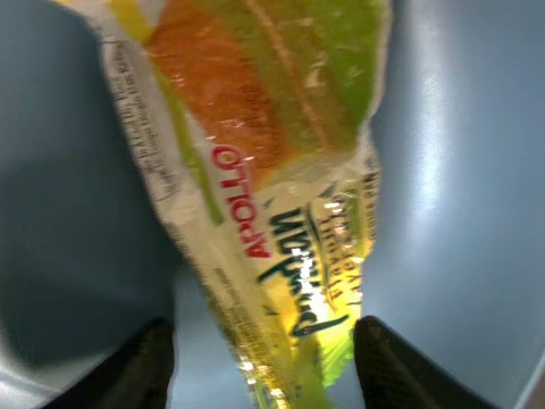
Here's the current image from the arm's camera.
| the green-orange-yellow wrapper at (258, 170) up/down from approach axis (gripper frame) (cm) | 4 up |
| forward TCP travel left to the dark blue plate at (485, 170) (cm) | 3 |
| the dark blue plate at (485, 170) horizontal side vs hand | right |
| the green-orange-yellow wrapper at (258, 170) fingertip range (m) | 0.04 |
